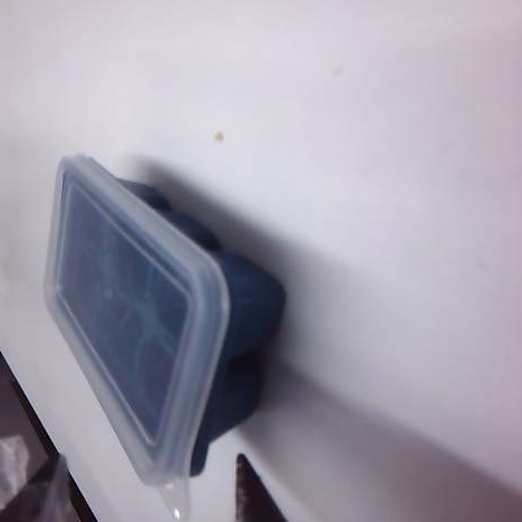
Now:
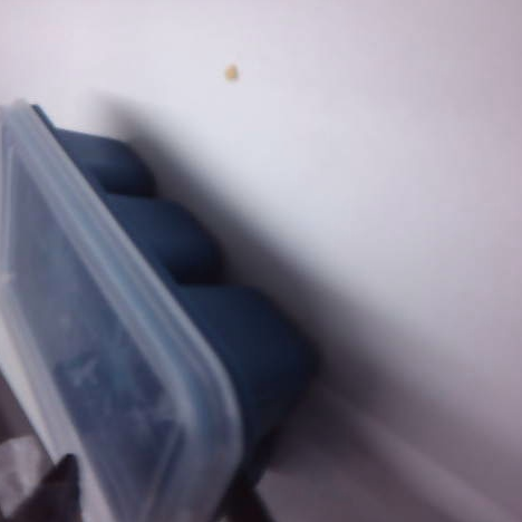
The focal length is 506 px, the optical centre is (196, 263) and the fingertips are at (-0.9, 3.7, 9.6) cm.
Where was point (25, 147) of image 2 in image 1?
[87, 178]
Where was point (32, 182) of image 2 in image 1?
[88, 204]
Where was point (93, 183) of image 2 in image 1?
[136, 194]
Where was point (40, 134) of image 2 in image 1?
[98, 170]
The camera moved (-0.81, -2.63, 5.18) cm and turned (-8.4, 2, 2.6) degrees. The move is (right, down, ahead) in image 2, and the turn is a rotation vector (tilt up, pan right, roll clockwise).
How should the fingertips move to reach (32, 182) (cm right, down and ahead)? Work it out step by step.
Match in image 1: (88, 204)
Lens distortion: small
With the camera's turn undone = (88, 204) rotated by (8.4, -2, -2.6) degrees = (62, 132)
Parallax in y = 132 - 182 = -50 px
Pixels from centre = 132 - 263 = -131 px
Depth = (focal length * move down - pixels from centre * move ahead) / parallax = (506 * (-2.63) - (-131) * 5.18) / (-50) = (-1330.78 - (-678.58)) / (-50) = -652.2 / (-50) = 13.0 cm
Right of the camera = (x - centre x) * depth / focal length = (32 - 196) * 13.0 / 506 = -4.2 cm
Down from the camera = (y - centre y) * depth / focal length = (182 - 263) * 13.0 / 506 = -2.1 cm
Offset = (right, down, depth) - fingertips = (-4.2, -2.1, 13.0) - (-0.9, 3.7, 9.6) = (-3.3, -5.8, 3.4) cm
Would closing now pinch that exact spot? no
